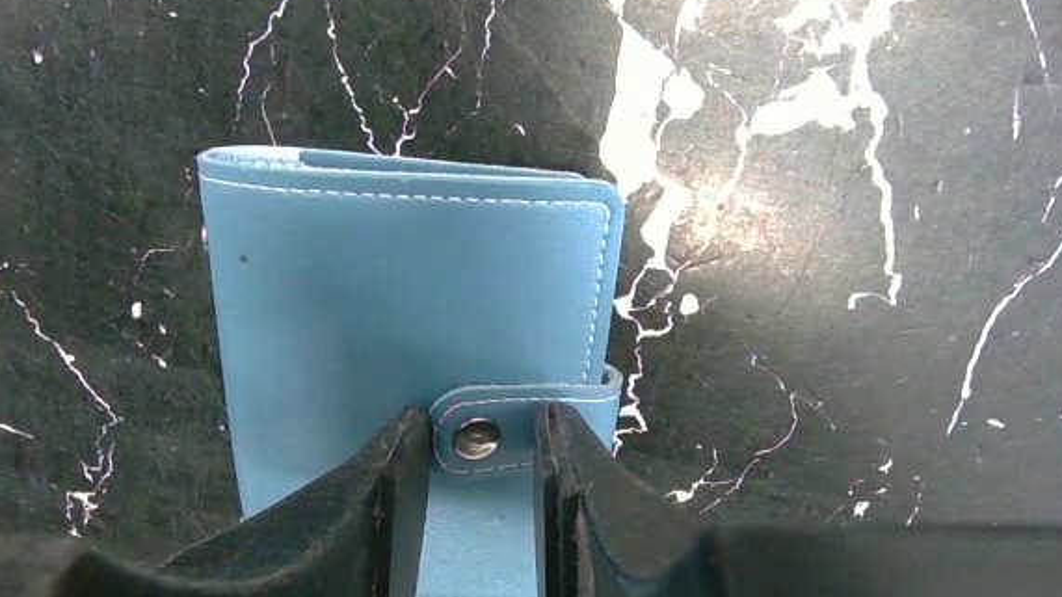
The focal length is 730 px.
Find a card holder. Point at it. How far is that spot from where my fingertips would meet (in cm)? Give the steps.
Where the fingertips would meet: pixel (482, 418), depth: about 14.9 cm
Card holder: pixel (382, 283), depth: about 13.4 cm
Forward = object depth - fingertip depth = 13.4 - 14.9 = -1.5 cm
Right of the fingertips: about -1.8 cm
Down from the fingertips: about -2.6 cm
Total distance = sqrt(forward^2 + right^2 + down^2) = sqrt((-1.5)^2 + (-1.8)^2 + (-2.6)^2) = 3.5 cm
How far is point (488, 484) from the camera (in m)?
0.15
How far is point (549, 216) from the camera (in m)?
0.13
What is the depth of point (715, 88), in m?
0.14
